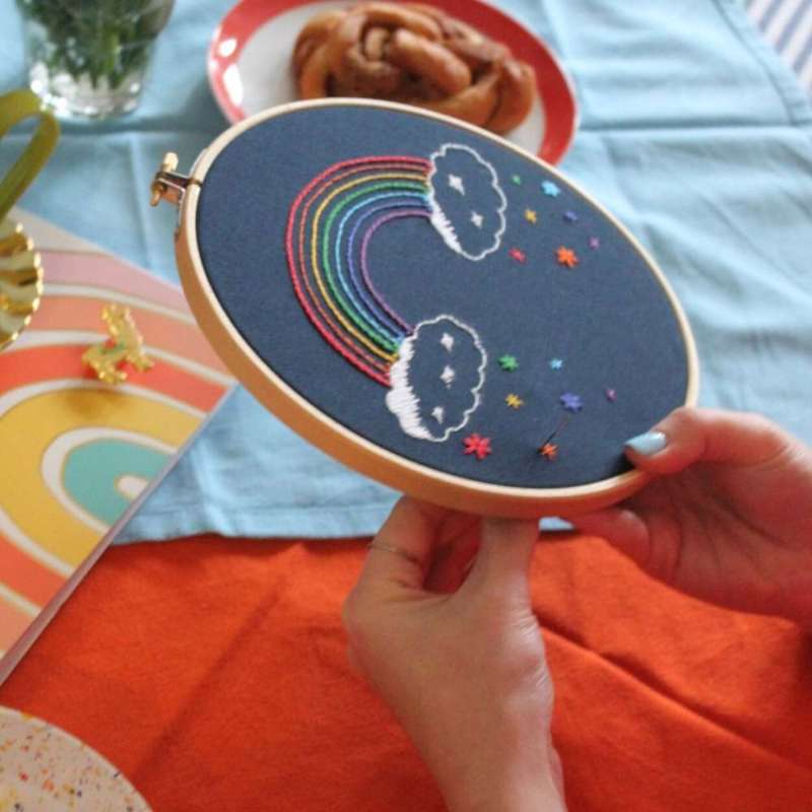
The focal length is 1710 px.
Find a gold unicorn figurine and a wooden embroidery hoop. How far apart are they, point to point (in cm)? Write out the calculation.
Gold unicorn figurine: at (119, 349), depth ≈ 65.3 cm
Wooden embroidery hoop: at (331, 427), depth ≈ 53.3 cm
Offset in the image plane ≈ 9.1 cm
Depth offset = 65.3 - 53.3 = 12.0 cm
Total distance = √(offset in the image plane² + depth offset²) = √(9.1² + 12.0²) = 15.1 cm
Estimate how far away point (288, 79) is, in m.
0.78
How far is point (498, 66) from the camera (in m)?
0.76
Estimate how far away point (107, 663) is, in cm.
59.2
